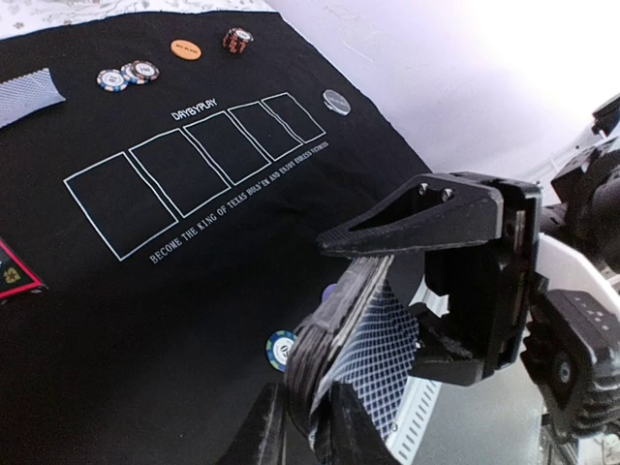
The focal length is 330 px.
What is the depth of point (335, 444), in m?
0.061
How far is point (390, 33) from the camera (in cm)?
65.9
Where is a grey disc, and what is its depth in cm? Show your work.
Position in the image: (337, 101)
Edge pixels: (324, 91), (347, 114)
Apparent size = √((347 - 324)² + (114 - 91)²) = 33 px
Real size ≈ 6.1 cm
Depth = focal length × real size / apparent size = 330 × 6.1 / 33 = 61.0 cm
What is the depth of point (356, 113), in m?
0.620
